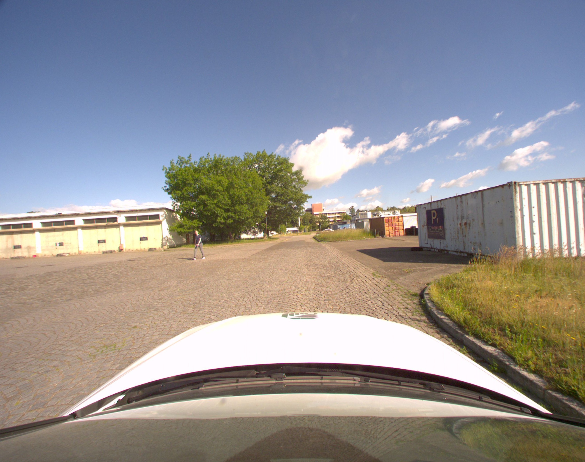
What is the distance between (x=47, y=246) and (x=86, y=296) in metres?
37.5

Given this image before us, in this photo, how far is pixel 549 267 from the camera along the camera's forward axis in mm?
4647

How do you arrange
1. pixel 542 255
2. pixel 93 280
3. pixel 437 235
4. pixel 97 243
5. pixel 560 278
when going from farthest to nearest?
pixel 97 243, pixel 437 235, pixel 93 280, pixel 542 255, pixel 560 278

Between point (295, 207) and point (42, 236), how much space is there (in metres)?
37.9

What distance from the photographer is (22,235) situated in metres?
30.7

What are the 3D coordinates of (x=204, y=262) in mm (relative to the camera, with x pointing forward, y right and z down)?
(12872, -5444, 1881)

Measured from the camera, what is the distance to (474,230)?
8.52m

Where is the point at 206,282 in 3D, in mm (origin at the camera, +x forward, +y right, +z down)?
(7058, -2902, 1679)

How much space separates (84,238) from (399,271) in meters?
40.2

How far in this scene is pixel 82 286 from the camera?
778 centimetres

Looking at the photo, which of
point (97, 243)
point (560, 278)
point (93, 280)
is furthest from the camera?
point (97, 243)

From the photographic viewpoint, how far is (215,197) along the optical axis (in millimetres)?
28074

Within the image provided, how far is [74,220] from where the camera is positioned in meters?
30.3

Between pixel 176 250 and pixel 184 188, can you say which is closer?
pixel 176 250

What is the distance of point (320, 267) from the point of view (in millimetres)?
9064

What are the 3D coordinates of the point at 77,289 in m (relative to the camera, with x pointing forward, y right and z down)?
(7.38, -7.38, 1.98)

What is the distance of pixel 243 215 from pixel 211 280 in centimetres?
2306

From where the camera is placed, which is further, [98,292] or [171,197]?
[171,197]

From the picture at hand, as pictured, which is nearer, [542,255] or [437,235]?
[542,255]

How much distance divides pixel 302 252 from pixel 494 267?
10546 millimetres

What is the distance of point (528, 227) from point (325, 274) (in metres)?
6.49

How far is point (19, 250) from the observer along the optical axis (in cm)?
3070

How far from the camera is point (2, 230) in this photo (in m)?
31.0
